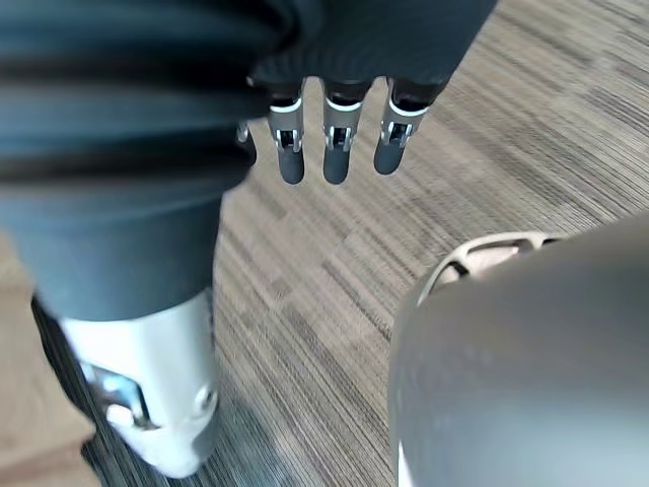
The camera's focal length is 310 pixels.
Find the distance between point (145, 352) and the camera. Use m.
Roughly 0.080 m from the viewpoint.
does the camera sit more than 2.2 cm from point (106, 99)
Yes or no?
yes
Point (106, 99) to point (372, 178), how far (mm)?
I get 622 mm.
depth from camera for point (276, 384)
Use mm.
Point (276, 384) sits about 600 mm away.
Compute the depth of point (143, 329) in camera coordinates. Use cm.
Point (143, 329) sits about 7.6 cm away.
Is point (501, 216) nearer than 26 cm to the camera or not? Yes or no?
no
